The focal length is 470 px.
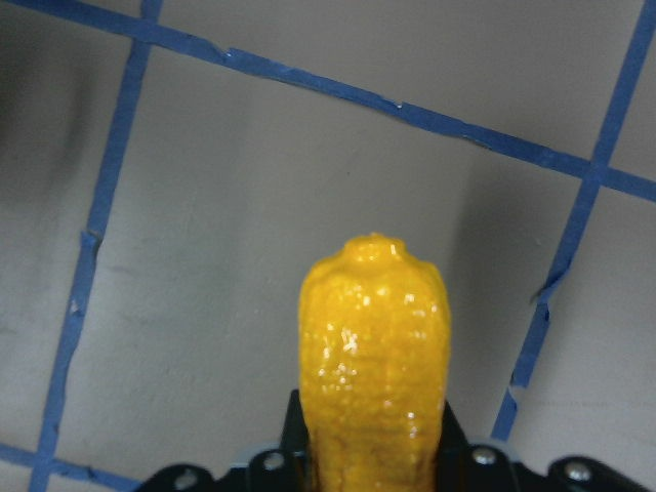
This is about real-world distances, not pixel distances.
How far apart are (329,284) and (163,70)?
160mm

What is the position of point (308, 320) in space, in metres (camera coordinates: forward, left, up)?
(0.137, 0.008, -0.023)

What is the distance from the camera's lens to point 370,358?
0.128 metres

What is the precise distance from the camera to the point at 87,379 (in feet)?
0.831

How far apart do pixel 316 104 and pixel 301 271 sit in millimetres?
85

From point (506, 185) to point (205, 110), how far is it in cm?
15.6

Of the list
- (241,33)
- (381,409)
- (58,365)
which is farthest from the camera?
(58,365)

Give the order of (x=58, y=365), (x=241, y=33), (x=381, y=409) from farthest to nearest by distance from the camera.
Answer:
(x=58, y=365), (x=241, y=33), (x=381, y=409)

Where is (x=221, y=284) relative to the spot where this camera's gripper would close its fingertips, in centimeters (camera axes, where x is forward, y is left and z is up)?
(8.7, 6.9, 3.8)

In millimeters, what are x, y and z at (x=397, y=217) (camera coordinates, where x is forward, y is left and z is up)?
(243, -32, 13)

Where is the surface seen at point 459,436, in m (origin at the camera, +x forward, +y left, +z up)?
(0.125, -0.033, -0.051)

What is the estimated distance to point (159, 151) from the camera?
23.8cm

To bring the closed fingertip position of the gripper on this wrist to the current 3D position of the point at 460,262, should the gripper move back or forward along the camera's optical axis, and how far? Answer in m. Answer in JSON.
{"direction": "forward", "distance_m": 0.086}

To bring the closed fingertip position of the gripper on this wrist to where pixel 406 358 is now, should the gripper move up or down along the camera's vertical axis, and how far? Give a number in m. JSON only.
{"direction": "up", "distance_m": 0.029}

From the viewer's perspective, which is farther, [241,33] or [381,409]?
[241,33]

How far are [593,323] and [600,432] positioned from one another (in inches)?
2.44

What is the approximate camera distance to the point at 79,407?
0.255 metres

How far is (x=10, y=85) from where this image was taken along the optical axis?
23.4cm

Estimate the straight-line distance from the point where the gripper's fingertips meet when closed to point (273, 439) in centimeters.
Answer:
11.8

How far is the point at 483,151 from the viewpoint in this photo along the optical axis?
0.238 m

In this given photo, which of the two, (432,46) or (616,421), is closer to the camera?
(432,46)

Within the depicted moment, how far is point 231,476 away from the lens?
11.4cm

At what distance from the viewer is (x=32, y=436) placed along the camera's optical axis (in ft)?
0.845

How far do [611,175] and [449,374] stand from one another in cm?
13.3

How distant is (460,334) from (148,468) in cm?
18.6

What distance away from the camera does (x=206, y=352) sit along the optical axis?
25.2 centimetres
